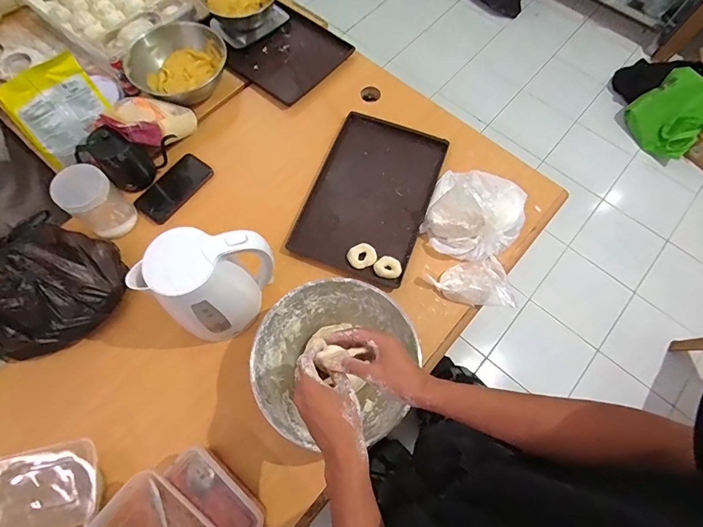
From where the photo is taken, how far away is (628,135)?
5.994ft

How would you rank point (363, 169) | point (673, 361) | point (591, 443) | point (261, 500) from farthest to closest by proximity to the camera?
point (673, 361), point (363, 169), point (261, 500), point (591, 443)

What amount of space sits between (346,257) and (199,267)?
0.31m

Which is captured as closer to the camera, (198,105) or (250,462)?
(250,462)

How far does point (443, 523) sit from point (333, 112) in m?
0.83

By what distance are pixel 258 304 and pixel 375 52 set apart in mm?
1881

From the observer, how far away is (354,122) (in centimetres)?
90.8

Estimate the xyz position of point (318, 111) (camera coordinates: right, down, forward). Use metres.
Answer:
(-0.078, -0.362, 0.936)

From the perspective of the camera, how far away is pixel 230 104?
2.965 ft

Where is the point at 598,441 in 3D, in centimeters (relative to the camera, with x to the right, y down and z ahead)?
(24.4, 17.6, 38.7)

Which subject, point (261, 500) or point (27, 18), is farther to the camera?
point (27, 18)

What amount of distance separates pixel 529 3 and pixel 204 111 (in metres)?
1.99

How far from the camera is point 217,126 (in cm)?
87.9

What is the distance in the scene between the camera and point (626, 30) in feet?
6.50

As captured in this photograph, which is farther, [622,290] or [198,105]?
[622,290]

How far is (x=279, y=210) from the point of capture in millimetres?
847

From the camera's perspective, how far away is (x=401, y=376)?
1.569 feet

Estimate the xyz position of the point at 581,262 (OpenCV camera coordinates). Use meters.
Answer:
(0.929, -0.003, 1.580)

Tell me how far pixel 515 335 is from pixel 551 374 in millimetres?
185

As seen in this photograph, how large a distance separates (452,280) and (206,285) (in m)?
0.45

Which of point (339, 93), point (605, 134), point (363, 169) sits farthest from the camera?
point (605, 134)

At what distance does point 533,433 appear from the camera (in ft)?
1.36

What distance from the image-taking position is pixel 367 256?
30.58 inches
